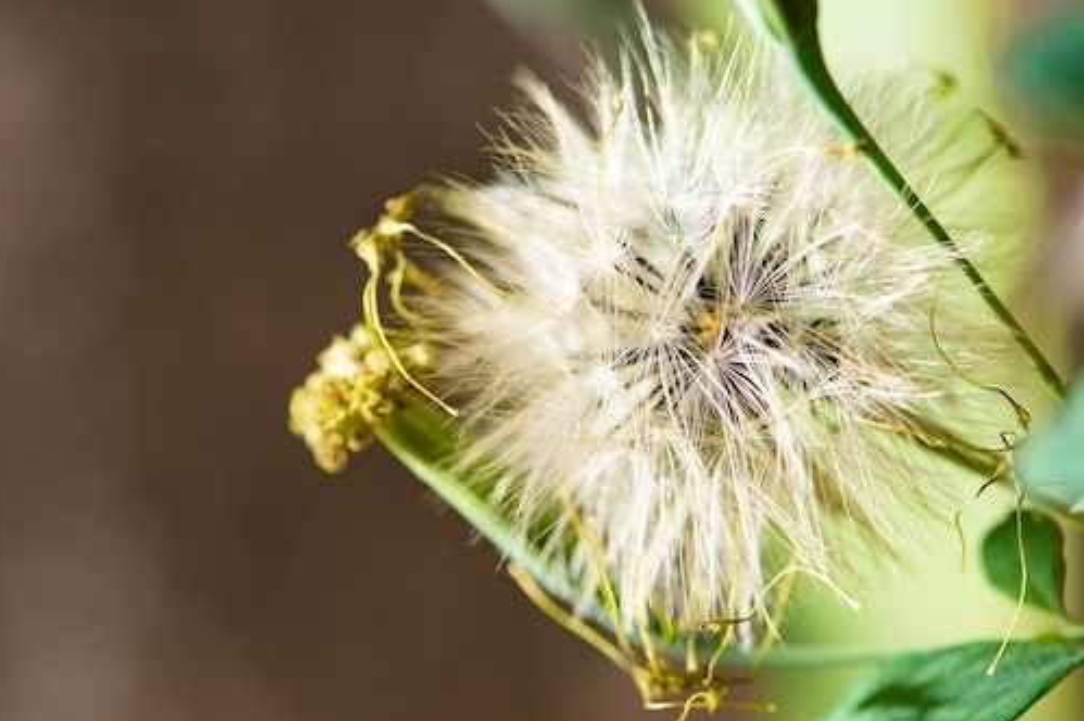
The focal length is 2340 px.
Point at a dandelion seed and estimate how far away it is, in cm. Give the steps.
Pixel: (687, 333)
Endpoints: (587, 77), (787, 580)
Size in pixels = √((787 - 587)² + (580 - 77)²) = 541 px
Physical size ≈ 3.6 cm
Distance from the camera = focal length · physical size / size in pixels = 2340 · 3.6 / 541 = 15.6 cm
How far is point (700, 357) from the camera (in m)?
0.156
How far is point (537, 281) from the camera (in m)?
0.161
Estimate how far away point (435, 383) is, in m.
0.161
